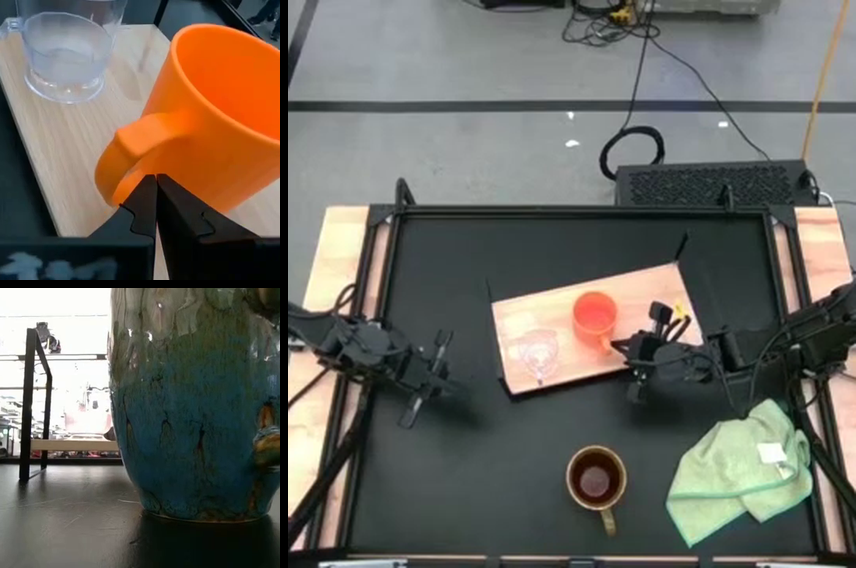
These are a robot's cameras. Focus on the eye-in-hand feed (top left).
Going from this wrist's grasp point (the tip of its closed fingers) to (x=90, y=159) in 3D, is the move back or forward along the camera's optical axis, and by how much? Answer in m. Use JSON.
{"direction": "forward", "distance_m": 0.066}

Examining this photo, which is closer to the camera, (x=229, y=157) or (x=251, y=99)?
(x=229, y=157)

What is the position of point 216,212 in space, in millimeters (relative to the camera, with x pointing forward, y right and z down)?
(69, 21, 20)

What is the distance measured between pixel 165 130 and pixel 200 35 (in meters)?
0.069

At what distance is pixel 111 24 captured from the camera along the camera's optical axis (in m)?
0.169

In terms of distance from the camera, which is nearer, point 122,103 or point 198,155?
point 198,155

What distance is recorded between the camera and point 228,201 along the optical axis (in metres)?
0.124

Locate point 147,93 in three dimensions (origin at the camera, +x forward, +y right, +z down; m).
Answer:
(0.239, 0.007, -0.044)

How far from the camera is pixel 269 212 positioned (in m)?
0.196

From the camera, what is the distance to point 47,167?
16.2cm

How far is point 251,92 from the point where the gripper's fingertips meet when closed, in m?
0.087

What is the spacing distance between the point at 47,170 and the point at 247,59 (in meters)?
0.138

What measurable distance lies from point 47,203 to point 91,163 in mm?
40

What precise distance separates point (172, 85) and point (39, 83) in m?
0.137

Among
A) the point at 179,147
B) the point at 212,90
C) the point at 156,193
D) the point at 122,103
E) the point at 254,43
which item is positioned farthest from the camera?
the point at 122,103

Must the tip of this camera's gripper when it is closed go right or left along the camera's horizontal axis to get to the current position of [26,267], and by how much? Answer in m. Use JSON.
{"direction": "left", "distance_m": 0.023}

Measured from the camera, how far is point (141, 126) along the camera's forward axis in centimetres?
9.1

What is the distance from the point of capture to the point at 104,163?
9.1 centimetres

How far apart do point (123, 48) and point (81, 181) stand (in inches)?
6.73

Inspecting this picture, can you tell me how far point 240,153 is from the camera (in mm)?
97

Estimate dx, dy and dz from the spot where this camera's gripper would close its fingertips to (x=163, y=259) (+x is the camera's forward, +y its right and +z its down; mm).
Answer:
(42, 7, 53)

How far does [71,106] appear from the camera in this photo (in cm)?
20.0

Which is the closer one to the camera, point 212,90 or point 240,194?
point 240,194

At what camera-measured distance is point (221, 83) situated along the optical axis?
6.17 inches

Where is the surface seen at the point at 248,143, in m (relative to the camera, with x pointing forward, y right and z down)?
(0.093, 0.040, 0.001)

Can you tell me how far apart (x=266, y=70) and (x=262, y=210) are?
0.359 ft

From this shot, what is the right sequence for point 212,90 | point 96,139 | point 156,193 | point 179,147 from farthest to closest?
point 96,139
point 212,90
point 179,147
point 156,193
